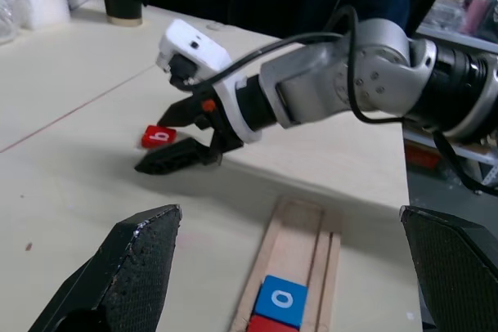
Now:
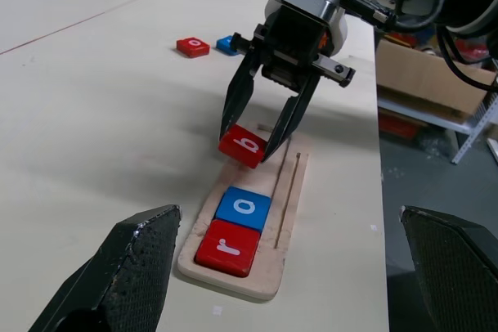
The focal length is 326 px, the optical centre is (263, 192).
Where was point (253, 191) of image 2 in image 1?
[290, 280]
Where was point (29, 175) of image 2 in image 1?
[77, 263]
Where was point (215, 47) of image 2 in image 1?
hidden
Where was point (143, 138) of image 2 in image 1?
hidden
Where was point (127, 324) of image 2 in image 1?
on the gripper
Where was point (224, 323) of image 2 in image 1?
out of view
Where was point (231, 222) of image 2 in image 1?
[269, 317]
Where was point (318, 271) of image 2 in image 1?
out of view
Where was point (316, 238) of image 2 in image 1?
[353, 331]
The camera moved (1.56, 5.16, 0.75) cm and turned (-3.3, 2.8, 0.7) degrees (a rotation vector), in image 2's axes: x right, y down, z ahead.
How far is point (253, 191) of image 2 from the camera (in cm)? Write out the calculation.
Same point in image 1: (290, 280)
Lens distortion: small
Without the rotation = (290, 280) rotated by (3.3, -2.8, -0.7) degrees = (275, 260)
Disparity in y = 260 - 191 = 69 px
Pixels from centre = 260 - 192 = 68 px
Depth = (focal length * move down - pixels from centre * move ahead) / disparity = (326 * 5.16 - 68 * 0.75) / 69 = (1682.16 - 51) / 69 = 1631.16 / 69 = 23.6 cm
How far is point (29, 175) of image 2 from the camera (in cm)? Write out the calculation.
Same point in image 1: (77, 263)
Lens distortion: small
Without the rotation = (77, 263) rotated by (3.3, -2.8, -0.7) degrees = (58, 248)
Disparity in y = 248 - 175 = 73 px
Pixels from centre = 248 - 192 = 56 px
Depth = (focal length * move down - pixels from centre * move ahead) / disparity = (326 * 5.16 - 56 * 0.75) / 73 = (1682.16 - 42) / 73 = 1640.16 / 73 = 22.5 cm
